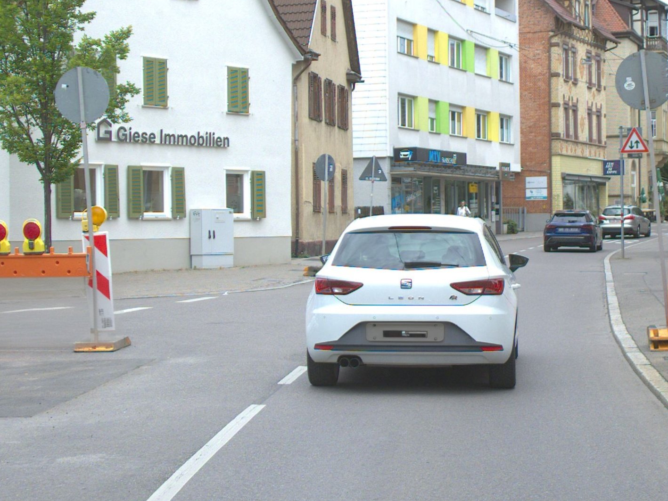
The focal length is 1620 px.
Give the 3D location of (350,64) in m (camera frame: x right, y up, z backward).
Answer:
(0.52, 5.91, -51.56)

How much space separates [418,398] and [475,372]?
57 cm

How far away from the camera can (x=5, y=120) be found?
33.9m

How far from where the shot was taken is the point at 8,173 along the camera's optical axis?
33817 mm

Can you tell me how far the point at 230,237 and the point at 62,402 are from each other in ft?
83.7

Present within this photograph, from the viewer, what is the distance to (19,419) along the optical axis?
1162 centimetres

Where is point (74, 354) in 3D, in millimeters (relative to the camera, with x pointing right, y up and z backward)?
(-2751, -1096, -17169)

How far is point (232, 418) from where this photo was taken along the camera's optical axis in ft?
37.5

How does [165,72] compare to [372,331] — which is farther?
[165,72]

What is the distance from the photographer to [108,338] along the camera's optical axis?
56.5 ft

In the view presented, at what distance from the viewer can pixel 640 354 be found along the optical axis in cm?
1580

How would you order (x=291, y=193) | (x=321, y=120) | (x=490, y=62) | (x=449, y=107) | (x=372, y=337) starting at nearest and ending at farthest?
(x=372, y=337)
(x=291, y=193)
(x=321, y=120)
(x=449, y=107)
(x=490, y=62)

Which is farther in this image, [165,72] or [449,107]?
[449,107]

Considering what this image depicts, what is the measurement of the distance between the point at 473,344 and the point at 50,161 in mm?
19958

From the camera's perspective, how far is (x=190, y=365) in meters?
15.6

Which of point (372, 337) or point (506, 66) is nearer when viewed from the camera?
point (372, 337)

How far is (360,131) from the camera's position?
5330 cm

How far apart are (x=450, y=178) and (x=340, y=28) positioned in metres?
21.5

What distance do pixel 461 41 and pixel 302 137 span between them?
30794mm

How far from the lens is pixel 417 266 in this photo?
12538mm

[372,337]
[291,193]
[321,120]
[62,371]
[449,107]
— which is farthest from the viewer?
[449,107]

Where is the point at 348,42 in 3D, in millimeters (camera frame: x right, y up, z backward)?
(471, 6600, -51574)

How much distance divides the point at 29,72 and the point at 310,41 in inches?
427
